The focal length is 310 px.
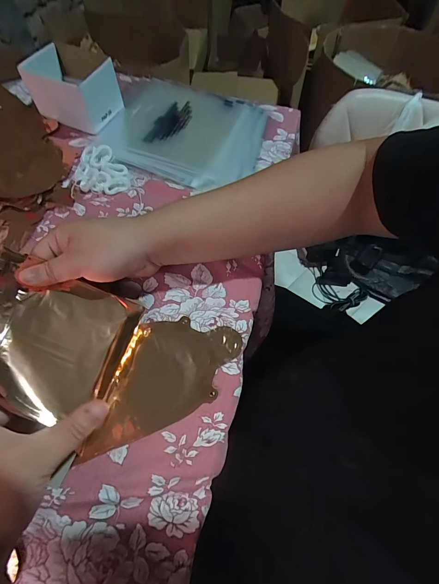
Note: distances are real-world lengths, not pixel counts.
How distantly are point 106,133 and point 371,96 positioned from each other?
0.617 meters

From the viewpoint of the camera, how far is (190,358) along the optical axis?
1.144 feet

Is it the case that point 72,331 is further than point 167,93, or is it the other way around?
point 167,93

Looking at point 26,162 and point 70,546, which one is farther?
point 26,162

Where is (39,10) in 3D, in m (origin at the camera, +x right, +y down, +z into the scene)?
(-0.693, -1.084, 1.193)

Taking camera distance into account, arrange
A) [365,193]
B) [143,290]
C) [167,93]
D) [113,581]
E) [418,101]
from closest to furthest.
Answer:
[113,581]
[365,193]
[143,290]
[167,93]
[418,101]

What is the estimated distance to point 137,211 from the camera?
45.0cm

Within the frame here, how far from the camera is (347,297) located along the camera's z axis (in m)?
0.758

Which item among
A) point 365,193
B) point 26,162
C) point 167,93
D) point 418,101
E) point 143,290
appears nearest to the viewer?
point 365,193

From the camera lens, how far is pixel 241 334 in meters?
0.362

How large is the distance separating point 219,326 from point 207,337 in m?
0.019

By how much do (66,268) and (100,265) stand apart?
32mm

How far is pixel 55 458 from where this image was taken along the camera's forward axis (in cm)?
23.5

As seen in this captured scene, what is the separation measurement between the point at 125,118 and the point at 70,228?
1.083 ft

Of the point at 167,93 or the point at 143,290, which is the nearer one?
the point at 143,290

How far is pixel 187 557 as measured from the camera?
0.872ft

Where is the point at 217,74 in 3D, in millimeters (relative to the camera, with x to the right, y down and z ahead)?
(-7, -956, 1366)

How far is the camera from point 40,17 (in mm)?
1201

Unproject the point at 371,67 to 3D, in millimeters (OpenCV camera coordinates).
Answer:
(641, -948, 1307)

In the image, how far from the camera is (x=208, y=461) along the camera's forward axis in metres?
0.301

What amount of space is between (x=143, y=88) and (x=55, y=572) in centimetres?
68.5

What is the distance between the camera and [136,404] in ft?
1.065

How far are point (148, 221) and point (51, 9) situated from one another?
1.497 meters
